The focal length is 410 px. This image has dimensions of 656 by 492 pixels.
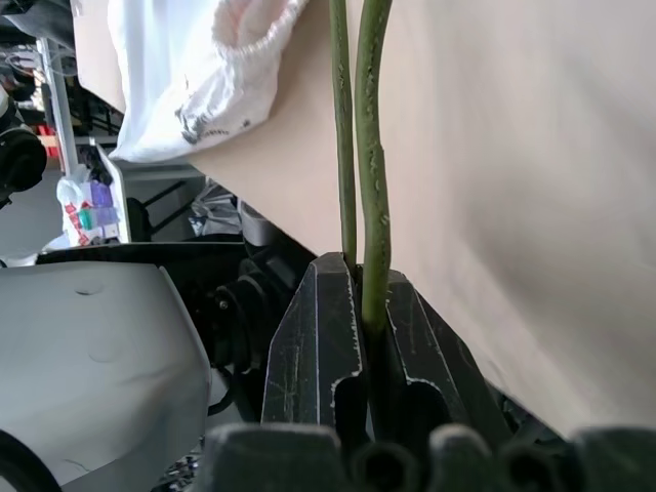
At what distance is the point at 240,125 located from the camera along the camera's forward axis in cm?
19.4

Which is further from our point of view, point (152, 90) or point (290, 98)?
point (152, 90)

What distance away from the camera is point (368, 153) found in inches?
2.52

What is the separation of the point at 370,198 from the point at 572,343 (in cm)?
8.2

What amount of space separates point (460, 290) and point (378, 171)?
8.4 centimetres

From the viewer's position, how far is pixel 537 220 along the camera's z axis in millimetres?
110

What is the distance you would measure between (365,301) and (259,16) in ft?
0.449

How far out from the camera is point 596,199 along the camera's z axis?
0.322ft

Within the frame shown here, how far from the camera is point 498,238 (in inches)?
4.72

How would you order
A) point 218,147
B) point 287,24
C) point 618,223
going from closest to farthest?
point 618,223, point 287,24, point 218,147

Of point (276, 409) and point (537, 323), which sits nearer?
point (276, 409)

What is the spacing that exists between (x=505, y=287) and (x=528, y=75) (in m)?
0.059

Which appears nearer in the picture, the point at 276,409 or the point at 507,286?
the point at 276,409

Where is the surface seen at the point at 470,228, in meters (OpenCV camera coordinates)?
(0.046, -0.005, 0.127)

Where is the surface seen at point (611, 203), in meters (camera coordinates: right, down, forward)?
(0.069, -0.010, 0.096)

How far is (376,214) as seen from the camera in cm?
6.6

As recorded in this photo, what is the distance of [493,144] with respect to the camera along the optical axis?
4.57 inches

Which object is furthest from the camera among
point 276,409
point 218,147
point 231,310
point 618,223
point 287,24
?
point 231,310

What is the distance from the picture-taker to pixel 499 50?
4.35 inches

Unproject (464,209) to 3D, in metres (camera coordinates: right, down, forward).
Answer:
(0.045, -0.011, 0.127)

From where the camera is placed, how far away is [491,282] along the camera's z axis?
0.409 feet

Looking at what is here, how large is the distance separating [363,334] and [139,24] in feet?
1.033
